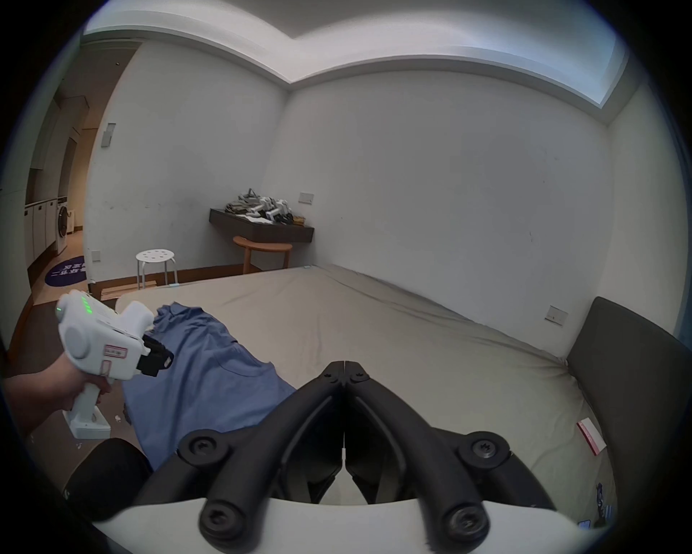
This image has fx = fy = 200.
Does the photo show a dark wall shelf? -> Yes.
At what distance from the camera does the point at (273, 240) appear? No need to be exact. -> Roughly 5 feet.
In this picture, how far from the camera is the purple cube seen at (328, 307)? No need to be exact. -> I can't find the purple cube in this picture.
